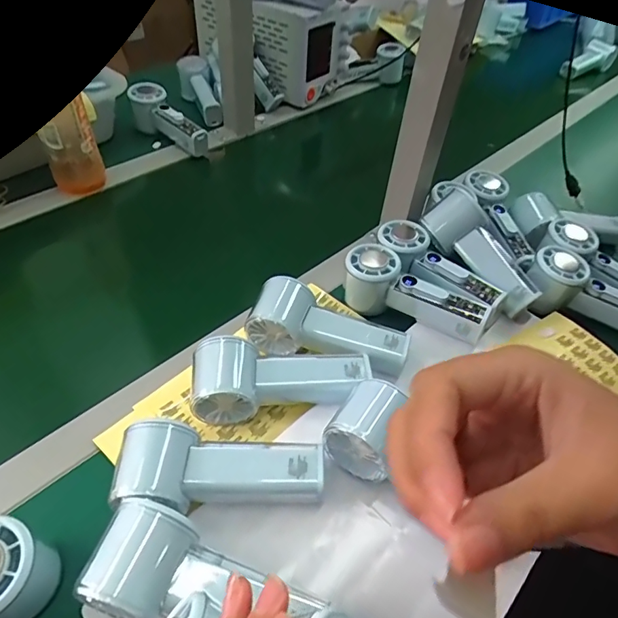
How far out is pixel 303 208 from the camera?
3.290ft

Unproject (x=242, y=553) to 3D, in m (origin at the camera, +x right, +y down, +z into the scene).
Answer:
(-0.048, 0.179, 0.337)

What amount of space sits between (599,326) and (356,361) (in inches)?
11.98

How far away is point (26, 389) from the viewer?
103.1cm

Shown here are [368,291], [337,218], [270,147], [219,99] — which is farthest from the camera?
[337,218]

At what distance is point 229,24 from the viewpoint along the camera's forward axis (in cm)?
63.4

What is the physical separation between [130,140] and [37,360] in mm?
567

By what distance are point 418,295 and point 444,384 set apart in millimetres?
318

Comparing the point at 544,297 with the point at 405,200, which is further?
the point at 405,200

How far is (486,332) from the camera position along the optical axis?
481mm

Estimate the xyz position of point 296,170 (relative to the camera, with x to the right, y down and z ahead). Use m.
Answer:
(-0.026, -0.283, 0.943)

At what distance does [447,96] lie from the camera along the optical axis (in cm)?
47.1

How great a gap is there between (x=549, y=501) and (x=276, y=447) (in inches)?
9.26

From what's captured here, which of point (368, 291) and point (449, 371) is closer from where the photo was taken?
point (449, 371)

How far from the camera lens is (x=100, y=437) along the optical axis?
0.39 meters

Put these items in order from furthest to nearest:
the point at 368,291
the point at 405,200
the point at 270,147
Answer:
1. the point at 270,147
2. the point at 405,200
3. the point at 368,291

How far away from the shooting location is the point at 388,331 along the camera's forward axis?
43.1 centimetres

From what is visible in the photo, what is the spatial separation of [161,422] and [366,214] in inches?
28.82

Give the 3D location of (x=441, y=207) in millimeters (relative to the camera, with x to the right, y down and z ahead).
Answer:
(157, -121, 548)

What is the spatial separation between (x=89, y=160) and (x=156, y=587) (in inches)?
20.19

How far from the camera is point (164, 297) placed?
1.15 m

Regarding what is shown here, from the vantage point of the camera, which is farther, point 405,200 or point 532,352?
point 405,200

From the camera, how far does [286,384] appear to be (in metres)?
0.39
